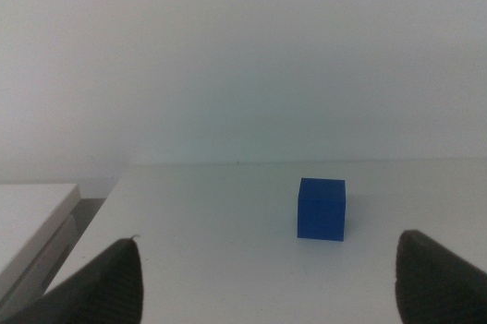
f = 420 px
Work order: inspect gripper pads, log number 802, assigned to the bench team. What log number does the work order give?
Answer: Log number 802
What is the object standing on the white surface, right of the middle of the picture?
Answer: A blue block
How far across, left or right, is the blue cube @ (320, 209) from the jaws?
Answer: 6.6cm to the right
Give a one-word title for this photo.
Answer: Block
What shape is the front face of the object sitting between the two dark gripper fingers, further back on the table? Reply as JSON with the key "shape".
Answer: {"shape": "rectangle"}
